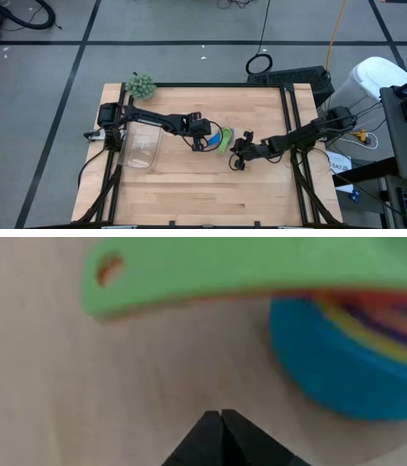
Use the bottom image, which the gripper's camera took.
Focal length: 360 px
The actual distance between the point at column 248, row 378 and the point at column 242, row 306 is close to 0.035m.
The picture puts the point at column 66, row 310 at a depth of 0.164m.
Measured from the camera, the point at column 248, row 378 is 0.149m away.
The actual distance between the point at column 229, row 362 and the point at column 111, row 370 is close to 0.050m.
